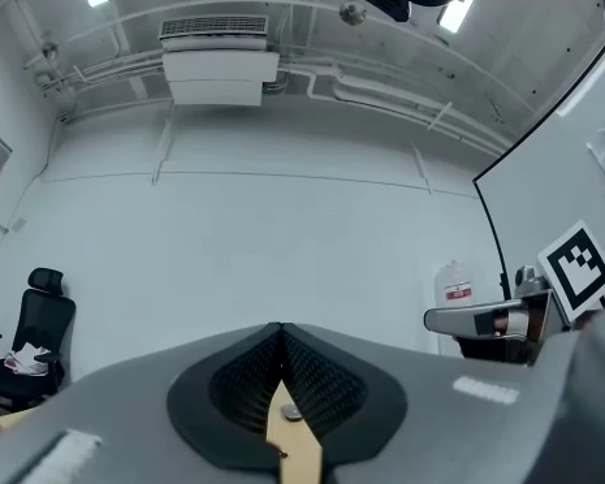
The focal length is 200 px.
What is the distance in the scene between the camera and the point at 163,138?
1316 millimetres

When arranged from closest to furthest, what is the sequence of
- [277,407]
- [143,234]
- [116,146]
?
[277,407] → [143,234] → [116,146]

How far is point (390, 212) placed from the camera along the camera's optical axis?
1614mm

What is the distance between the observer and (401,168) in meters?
1.850

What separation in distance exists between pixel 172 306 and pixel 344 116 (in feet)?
7.861

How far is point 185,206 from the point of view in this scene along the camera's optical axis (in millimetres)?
1246

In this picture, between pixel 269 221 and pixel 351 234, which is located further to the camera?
pixel 351 234

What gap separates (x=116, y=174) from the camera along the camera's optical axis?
1.179m

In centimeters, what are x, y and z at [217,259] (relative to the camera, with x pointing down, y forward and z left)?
(11.7, 118.5, 54.1)

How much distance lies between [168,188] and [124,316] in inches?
38.52

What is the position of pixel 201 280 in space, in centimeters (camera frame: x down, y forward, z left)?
(24.8, 111.7, 62.9)

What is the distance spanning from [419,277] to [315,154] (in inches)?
53.21

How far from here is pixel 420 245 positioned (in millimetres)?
1576

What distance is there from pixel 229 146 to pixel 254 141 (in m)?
0.225

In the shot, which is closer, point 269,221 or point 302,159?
point 269,221

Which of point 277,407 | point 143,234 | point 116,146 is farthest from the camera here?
point 116,146

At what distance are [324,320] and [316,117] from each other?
1.907 meters

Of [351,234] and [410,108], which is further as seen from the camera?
[410,108]

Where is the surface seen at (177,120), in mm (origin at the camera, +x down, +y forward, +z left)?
(-1210, 1498, 1207)

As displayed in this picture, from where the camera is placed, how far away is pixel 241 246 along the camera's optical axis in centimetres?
124.6

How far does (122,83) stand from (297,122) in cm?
193.4

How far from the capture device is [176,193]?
126.0 centimetres

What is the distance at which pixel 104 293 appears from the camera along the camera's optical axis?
91.3 centimetres
